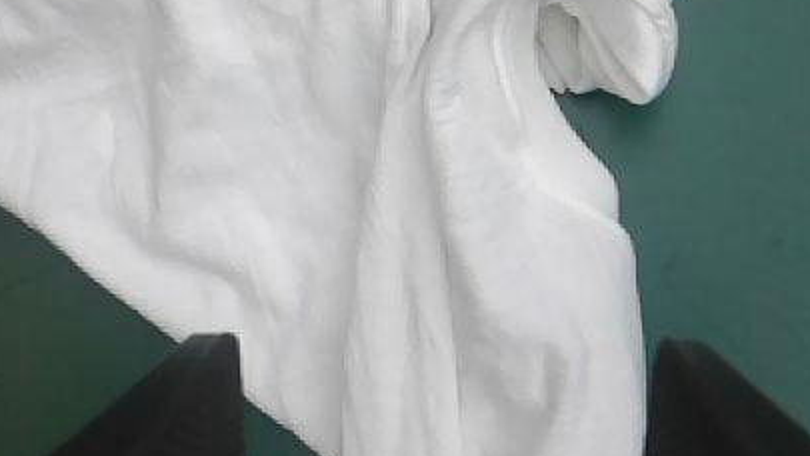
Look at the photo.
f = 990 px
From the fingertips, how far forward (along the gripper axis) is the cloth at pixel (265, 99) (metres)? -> About 0.255 m along the axis.
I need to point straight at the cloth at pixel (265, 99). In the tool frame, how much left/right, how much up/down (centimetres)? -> Shift 6.6 cm left and 4.2 cm down.
